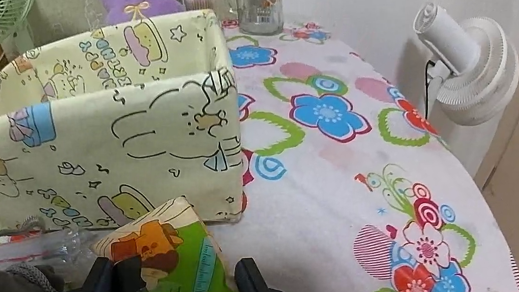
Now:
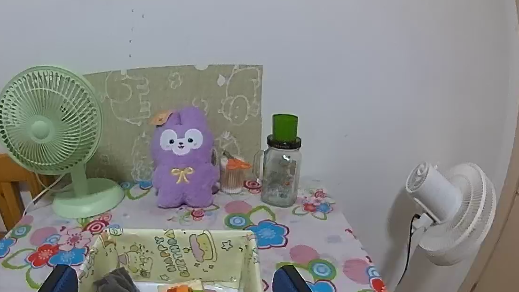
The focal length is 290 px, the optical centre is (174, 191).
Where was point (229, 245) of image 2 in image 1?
[181, 33]
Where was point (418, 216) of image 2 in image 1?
[432, 63]
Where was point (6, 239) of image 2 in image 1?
out of view
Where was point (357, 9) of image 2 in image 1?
out of view
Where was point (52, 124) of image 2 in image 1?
out of view
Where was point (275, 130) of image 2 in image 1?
out of view
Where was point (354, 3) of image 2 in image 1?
out of view
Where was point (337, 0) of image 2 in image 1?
out of view
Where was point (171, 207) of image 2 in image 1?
hidden
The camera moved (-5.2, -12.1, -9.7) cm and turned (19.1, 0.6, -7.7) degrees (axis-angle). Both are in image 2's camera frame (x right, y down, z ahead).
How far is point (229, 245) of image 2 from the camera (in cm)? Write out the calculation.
Match in image 1: (181, 33)
Lens distortion: too large to triangulate
Estimated depth ≈ 35.3 cm
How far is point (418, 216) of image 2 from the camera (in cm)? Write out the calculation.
Match in image 1: (432, 63)
Lens distortion: too large to triangulate
Estimated depth ≈ 54.8 cm
